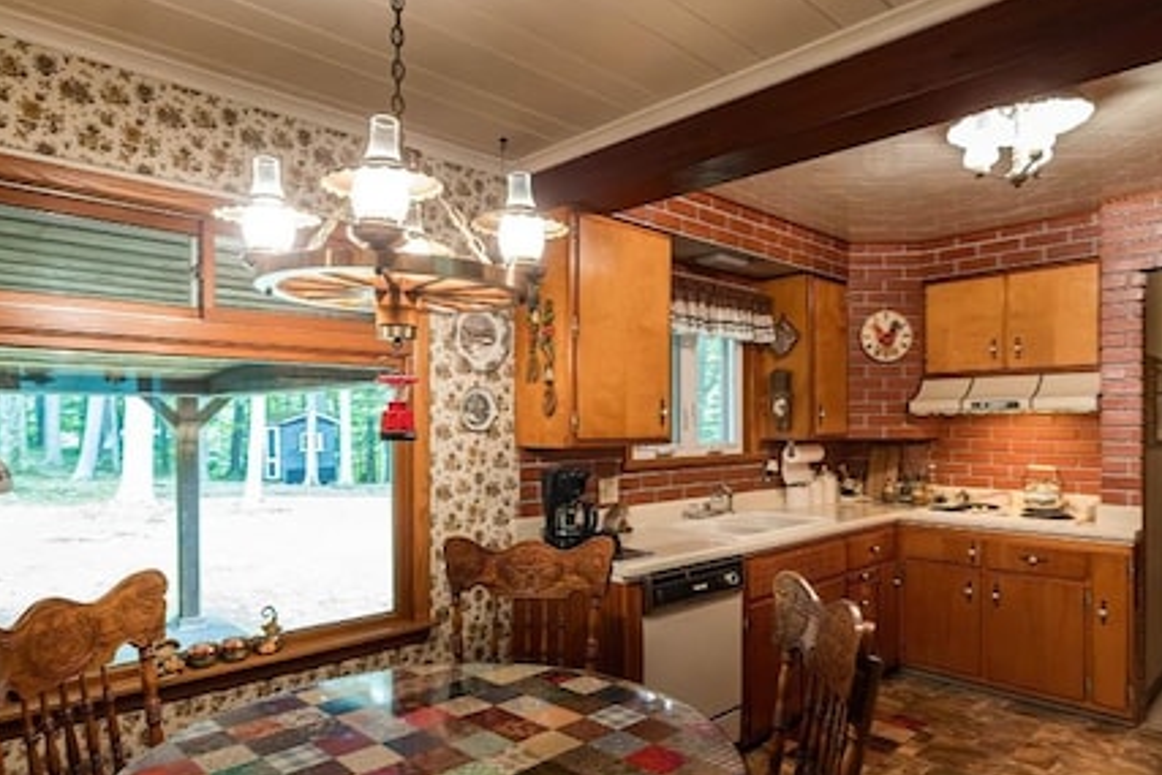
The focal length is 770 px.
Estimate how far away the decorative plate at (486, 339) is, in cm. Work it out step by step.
Endpoints: (483, 311), (483, 373)
Actual size ≈ 23.8 cm
Size in pixels = 373 - 311 = 62 px
Depth = focal length · actual size / size in pixels = 770 · 23.8 / 62 = 295.6 cm
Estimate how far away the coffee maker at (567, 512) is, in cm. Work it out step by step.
Endpoints: (569, 466), (569, 548)
Actual size ≈ 33.6 cm
Size in pixels = 548 - 466 = 82 px
Depth = focal length · actual size / size in pixels = 770 · 33.6 / 82 = 315.5 cm
